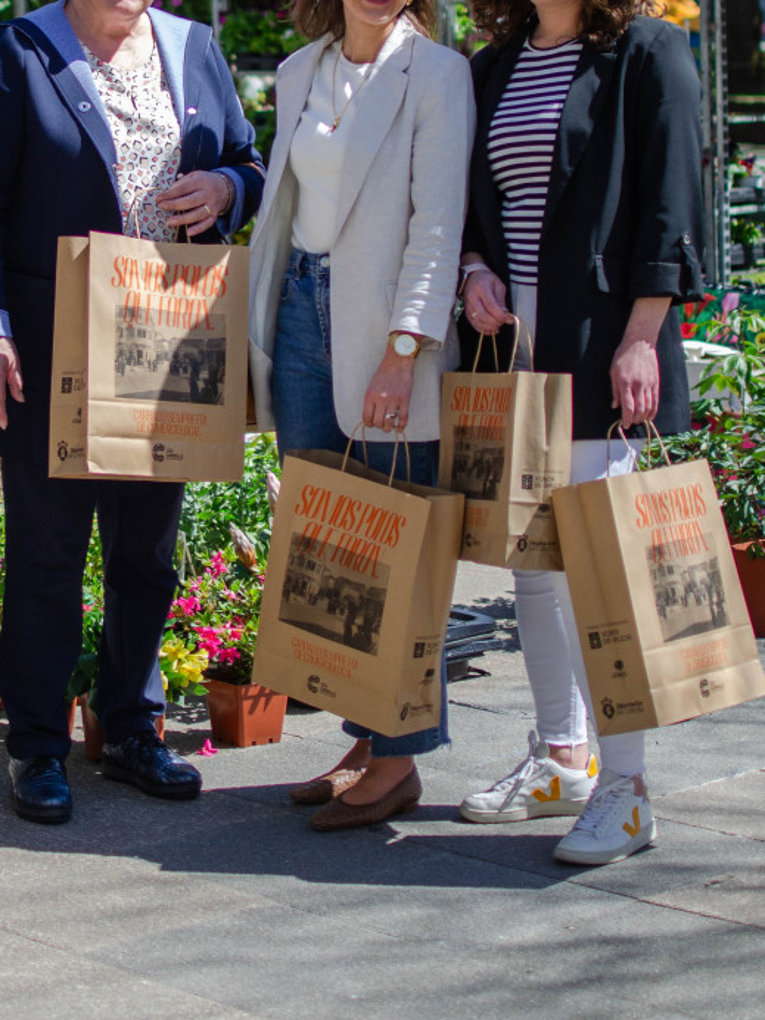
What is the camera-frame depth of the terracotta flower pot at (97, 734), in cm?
460.5
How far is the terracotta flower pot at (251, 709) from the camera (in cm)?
475.0
